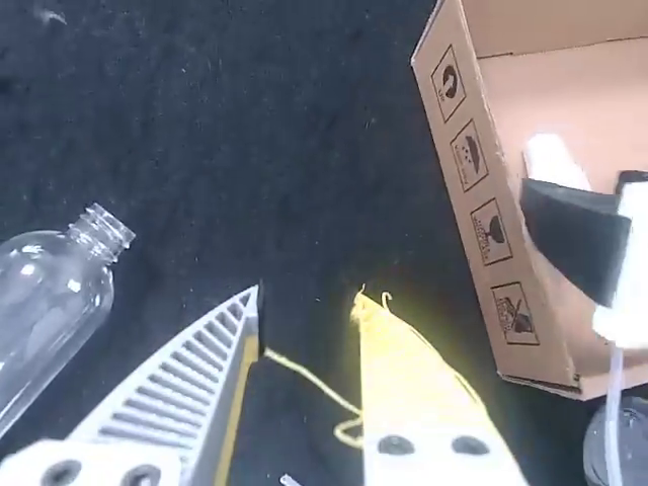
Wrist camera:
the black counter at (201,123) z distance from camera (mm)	205
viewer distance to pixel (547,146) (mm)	211
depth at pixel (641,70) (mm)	229
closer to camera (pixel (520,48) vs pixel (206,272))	pixel (206,272)
